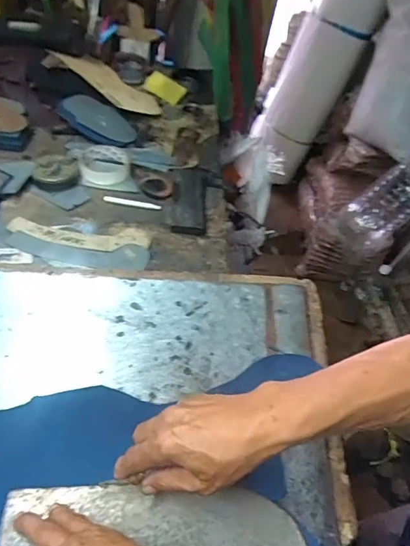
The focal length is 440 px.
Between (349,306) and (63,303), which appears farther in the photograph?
(349,306)

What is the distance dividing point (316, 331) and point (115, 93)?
0.654 m

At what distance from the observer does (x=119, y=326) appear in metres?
0.528

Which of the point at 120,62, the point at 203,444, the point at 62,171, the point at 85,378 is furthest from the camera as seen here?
the point at 120,62

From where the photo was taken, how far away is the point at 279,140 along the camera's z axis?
6.900 feet

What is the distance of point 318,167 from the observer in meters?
2.106

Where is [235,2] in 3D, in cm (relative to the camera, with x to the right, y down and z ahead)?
(7.0, -61.8, 103.9)

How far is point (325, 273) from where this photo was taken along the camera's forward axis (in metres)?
1.821

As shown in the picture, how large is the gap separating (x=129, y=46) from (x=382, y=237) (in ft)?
3.830

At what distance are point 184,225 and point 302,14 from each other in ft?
6.972

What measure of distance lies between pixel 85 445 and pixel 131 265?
26.3 cm

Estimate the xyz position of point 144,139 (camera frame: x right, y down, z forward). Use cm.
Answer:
(-12.2, -26.6, 89.2)

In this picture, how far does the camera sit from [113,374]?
48.6 cm

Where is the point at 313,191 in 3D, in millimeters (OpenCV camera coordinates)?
(526, -392, 2157)

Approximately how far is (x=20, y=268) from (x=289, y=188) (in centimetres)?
183.6

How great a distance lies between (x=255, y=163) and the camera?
1097 mm

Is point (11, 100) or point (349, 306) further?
point (349, 306)

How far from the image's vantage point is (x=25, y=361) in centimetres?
48.8

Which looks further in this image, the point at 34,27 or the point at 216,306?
the point at 34,27

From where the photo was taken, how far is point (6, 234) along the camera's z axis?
0.638 m

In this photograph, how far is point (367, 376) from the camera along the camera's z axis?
1.103 ft

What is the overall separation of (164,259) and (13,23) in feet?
2.114

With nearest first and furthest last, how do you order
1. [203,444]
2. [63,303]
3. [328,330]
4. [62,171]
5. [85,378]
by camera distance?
[203,444] → [85,378] → [63,303] → [62,171] → [328,330]
